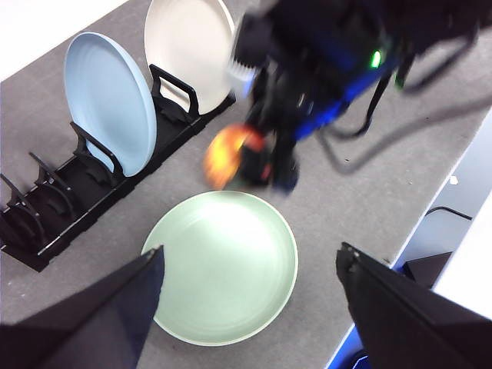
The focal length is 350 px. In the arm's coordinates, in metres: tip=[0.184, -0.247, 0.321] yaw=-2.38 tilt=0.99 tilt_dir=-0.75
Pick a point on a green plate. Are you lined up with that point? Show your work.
Green plate: pixel (222, 266)
Where the gripper would land if lowered vertically: below the picture
Offset right in the picture ~ -0.067 m
Offset up in the picture ~ 0.129 m
Picture right, in the arm's axes = (cos(yaw), sin(yaw)) = (cos(-2.38), sin(-2.38)) = (-0.724, -0.690)
Picture up, in the arm's axes = (-sin(yaw), cos(yaw)) = (0.690, -0.724)
Move = offset right * picture right + offset up * picture up = -0.067 * (-0.724, -0.690) + 0.129 * (0.690, -0.724) = (0.138, -0.047) m
Goal = tip + move = (0.184, -0.247) + (0.138, -0.047) = (0.322, -0.294) m
Distance to move = sqrt(0.138**2 + (-0.047)**2) = 0.146 m
Lined up (within 0.02 m)? 0.146 >= 0.02, so no
